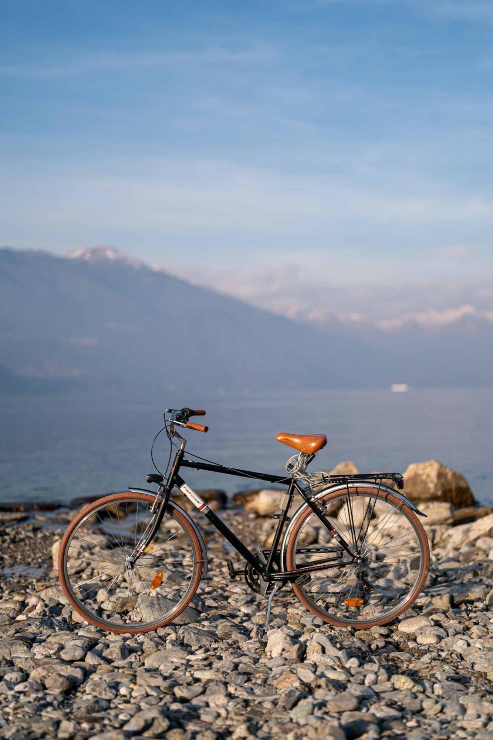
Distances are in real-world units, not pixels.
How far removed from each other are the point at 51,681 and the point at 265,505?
14289 mm

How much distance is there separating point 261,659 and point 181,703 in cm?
90

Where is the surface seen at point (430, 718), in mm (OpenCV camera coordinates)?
(1064, 2018, 4125)

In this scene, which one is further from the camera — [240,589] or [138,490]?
[240,589]

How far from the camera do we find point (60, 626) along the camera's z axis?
5.80 m

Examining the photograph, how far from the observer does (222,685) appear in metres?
4.58

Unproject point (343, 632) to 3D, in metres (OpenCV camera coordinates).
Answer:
(0.76, 2.08, 5.64)

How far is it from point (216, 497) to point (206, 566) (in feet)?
50.6

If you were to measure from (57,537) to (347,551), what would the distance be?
8144mm

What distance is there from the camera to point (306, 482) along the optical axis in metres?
5.86

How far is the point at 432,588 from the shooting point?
24.0 ft

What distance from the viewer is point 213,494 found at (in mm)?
21562

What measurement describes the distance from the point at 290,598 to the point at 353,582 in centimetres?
82

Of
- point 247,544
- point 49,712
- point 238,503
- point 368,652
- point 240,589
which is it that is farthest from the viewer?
point 238,503

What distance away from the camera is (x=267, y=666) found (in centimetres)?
494

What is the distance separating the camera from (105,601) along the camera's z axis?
6305 mm

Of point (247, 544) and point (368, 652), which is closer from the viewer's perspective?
point (368, 652)

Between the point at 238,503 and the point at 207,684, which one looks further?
the point at 238,503

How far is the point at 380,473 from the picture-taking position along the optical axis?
18.8 feet

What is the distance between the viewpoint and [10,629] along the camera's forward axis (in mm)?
5750

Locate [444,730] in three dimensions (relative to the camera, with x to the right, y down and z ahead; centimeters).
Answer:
(110, 199, 394)

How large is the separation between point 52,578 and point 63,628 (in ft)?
10.0

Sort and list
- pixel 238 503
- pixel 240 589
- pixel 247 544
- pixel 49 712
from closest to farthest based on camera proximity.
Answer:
pixel 49 712
pixel 240 589
pixel 247 544
pixel 238 503
